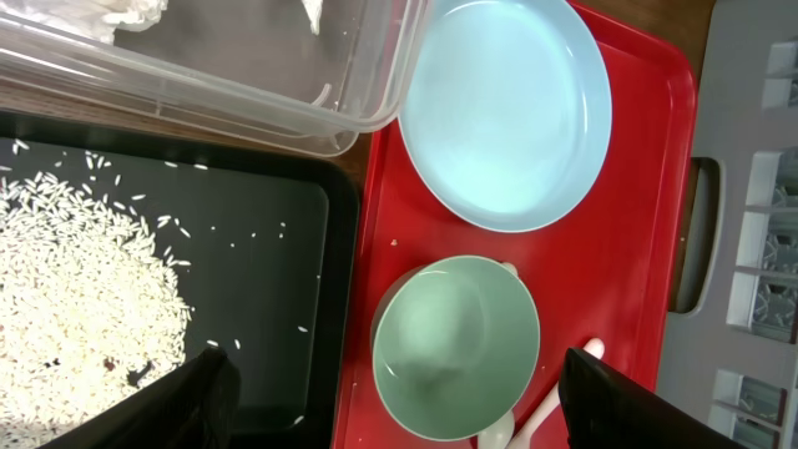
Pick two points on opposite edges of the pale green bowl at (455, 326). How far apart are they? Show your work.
True size ~ 11.5 cm
Edges: (372, 347), (539, 347)
Apparent size = 539 - 372 = 167 px
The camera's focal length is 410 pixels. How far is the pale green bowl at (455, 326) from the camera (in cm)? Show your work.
Distance from the camera = focal length * true size / apparent size = 410 * 11.5 / 167 = 28.2 cm
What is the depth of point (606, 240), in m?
0.353
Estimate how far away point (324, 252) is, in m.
0.269
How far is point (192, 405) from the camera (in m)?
0.077
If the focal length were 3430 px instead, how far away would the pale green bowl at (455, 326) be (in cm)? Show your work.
Distance from the camera = focal length * true size / apparent size = 3430 * 11.5 / 167 = 236.2 cm
